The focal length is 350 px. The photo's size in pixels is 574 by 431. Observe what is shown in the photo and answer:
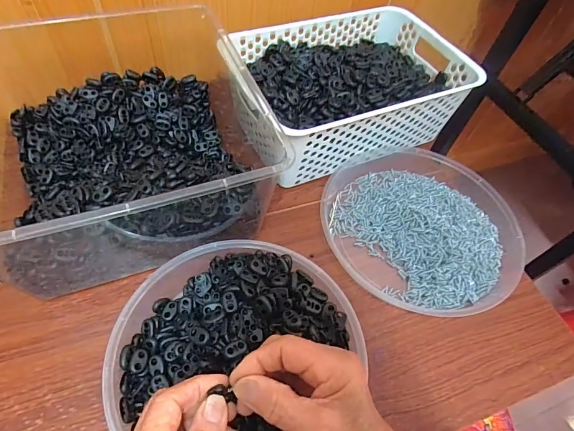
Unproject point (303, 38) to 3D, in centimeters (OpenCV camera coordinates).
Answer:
(2.3, -25.6, 52.1)

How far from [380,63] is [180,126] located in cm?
28.9

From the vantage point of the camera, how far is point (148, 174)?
0.38 m

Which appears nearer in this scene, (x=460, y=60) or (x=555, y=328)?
(x=555, y=328)

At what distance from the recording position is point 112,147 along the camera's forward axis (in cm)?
44.1

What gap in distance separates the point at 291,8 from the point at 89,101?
0.33 m

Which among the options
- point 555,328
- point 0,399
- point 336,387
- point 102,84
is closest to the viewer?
point 336,387

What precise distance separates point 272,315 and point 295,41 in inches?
15.51

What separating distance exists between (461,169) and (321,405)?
0.40 meters

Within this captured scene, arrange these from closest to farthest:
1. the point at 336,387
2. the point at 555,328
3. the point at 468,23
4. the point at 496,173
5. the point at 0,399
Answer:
the point at 336,387, the point at 0,399, the point at 555,328, the point at 468,23, the point at 496,173

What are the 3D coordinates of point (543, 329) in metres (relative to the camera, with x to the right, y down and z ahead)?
(0.280, 0.125, 0.396)

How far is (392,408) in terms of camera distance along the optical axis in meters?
0.34

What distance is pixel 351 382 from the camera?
0.21m

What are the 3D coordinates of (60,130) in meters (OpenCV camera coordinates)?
(-0.288, -0.107, 0.440)

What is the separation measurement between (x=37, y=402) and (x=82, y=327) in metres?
0.07

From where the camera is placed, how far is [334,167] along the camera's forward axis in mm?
478

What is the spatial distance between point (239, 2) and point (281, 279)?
16.44 inches

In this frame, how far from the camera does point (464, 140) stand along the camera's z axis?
3.646 ft

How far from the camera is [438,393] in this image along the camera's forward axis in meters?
0.35

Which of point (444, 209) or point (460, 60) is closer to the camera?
point (444, 209)

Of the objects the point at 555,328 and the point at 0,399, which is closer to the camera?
the point at 0,399

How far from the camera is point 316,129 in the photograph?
0.39 metres

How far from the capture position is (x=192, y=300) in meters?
0.36
